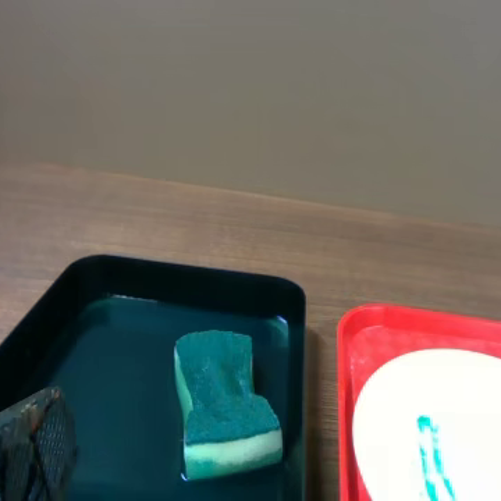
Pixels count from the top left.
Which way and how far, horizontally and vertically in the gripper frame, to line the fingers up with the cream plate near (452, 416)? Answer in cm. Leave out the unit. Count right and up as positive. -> [+10.7, -17.1]
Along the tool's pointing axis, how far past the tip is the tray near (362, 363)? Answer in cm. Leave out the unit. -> 20.7
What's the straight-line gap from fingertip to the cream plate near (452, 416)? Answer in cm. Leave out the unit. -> 25.9
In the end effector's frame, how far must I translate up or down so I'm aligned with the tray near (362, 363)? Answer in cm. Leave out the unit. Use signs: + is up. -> -16.1
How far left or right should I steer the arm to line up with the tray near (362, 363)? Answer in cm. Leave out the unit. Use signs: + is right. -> +4.8
